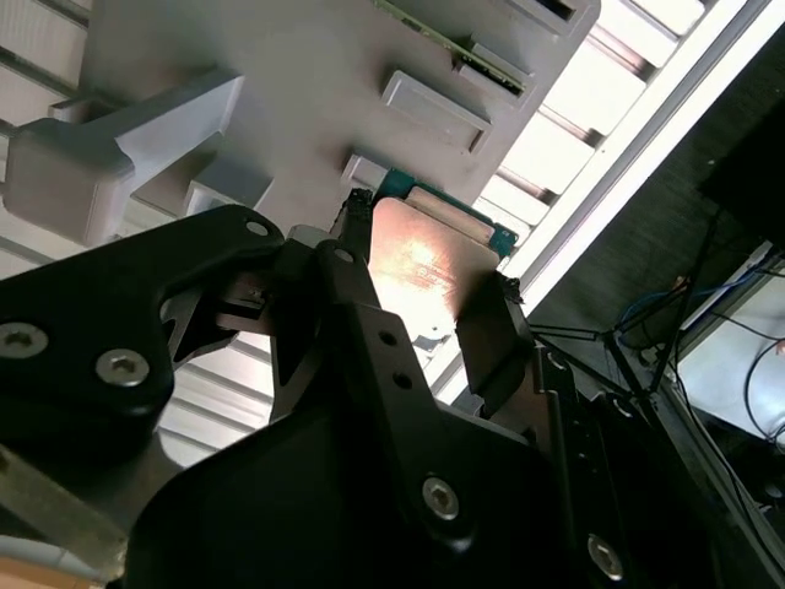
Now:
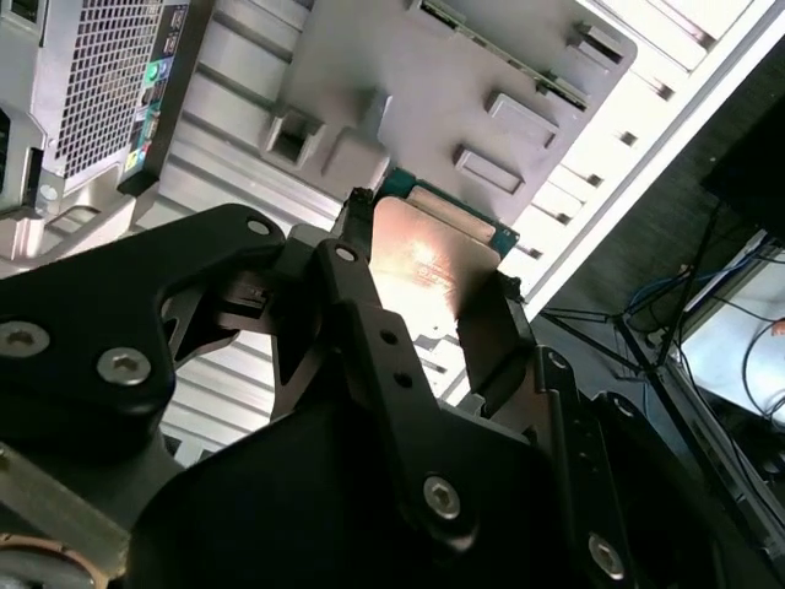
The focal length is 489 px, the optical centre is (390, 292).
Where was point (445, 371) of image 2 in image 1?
hidden
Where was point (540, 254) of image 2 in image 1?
hidden
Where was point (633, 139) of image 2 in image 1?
[600, 138]
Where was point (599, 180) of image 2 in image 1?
[554, 197]
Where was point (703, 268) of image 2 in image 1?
[701, 281]
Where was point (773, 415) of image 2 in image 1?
[777, 438]
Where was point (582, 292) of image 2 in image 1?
[567, 307]
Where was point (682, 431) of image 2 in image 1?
hidden
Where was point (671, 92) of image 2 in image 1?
[654, 70]
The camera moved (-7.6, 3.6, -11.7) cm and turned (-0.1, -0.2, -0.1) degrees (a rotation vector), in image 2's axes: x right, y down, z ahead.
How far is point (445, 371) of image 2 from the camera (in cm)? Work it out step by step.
In image 1: hidden, so can't triangulate
Depth by eye: about 51.8 cm
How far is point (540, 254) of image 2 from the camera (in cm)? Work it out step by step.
In image 1: hidden, so can't triangulate
Depth by eye: about 44.2 cm
